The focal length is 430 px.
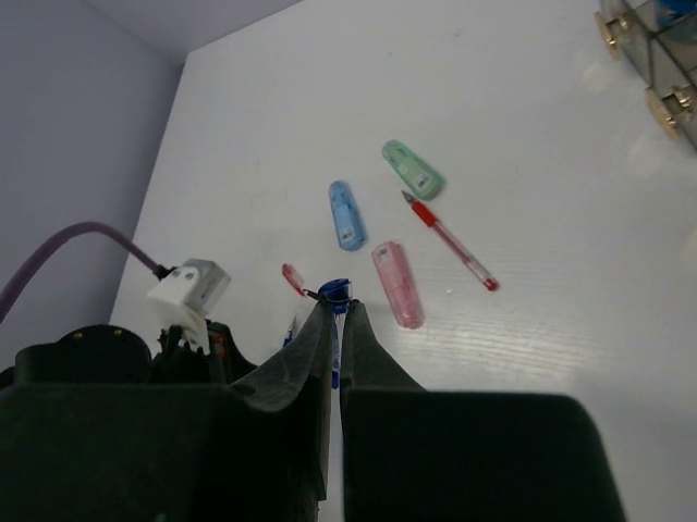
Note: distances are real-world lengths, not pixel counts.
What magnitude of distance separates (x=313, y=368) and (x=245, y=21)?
2.478ft

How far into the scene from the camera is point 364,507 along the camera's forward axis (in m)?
0.029

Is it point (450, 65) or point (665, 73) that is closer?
point (665, 73)

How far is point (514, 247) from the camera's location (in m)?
0.347

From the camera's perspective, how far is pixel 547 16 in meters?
0.383

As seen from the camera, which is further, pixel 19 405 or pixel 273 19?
pixel 273 19

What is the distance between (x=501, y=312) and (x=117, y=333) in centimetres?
27.7

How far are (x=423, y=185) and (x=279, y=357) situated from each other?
1.074 feet

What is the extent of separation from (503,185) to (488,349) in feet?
0.459

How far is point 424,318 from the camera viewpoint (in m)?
0.377

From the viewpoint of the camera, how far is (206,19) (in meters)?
0.709

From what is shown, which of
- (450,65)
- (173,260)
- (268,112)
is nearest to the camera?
(450,65)

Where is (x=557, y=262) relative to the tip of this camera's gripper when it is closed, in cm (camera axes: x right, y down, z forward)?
(15.8, -1.5, 17.5)

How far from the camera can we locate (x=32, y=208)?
2.210ft

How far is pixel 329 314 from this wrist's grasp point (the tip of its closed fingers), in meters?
0.021

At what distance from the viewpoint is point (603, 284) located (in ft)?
0.990

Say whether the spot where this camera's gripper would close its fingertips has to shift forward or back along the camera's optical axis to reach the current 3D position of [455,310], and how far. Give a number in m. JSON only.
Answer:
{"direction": "forward", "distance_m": 0.213}

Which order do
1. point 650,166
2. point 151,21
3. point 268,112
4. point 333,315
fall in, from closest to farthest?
1. point 333,315
2. point 650,166
3. point 268,112
4. point 151,21

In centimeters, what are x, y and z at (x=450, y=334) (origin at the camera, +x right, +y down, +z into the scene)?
(7.8, 6.4, 35.9)

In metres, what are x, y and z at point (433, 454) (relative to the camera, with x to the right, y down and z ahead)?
(0.005, 0.014, 0.031)

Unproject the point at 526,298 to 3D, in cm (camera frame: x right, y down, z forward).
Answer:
(13.1, 3.2, 33.1)

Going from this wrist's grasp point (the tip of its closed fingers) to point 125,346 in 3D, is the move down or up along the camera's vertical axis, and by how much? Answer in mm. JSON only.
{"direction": "down", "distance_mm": 37}

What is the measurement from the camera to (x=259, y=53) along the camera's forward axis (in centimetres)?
66.0

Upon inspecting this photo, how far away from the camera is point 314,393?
0.077 metres

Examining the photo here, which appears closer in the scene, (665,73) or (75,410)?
(75,410)

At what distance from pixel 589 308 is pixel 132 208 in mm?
781

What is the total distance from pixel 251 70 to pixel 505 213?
493 mm
